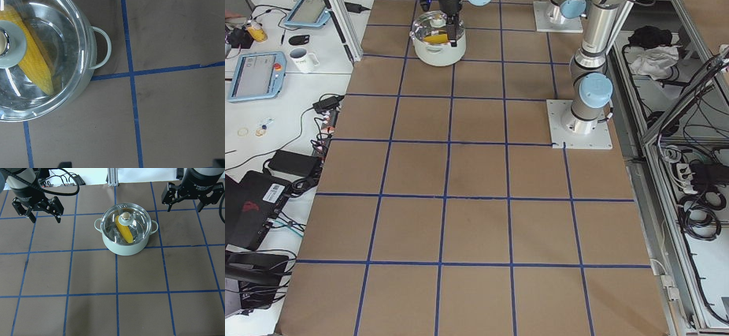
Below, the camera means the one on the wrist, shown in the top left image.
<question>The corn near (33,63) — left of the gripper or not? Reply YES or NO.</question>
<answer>YES</answer>
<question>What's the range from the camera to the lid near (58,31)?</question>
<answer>423 millimetres</answer>
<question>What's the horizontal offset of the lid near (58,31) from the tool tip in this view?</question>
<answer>Left 133 millimetres</answer>
